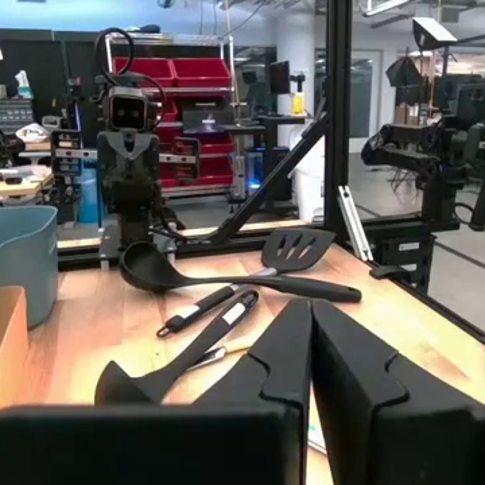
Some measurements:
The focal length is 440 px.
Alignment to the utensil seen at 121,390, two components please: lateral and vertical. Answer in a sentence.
You point straight at the utensil seen at 121,390 after moving 11.1 cm to the left and 13.6 cm down.
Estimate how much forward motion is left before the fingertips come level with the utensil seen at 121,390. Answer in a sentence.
The axial distance from the jaws to the utensil seen at 121,390 is 14.6 cm.
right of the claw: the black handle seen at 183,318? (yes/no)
No
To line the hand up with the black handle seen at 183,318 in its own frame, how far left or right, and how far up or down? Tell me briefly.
Shift 11.4 cm to the left and 20.1 cm down.
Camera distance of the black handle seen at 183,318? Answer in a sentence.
The distance from the camera to the black handle seen at 183,318 comes out to 51.7 cm.
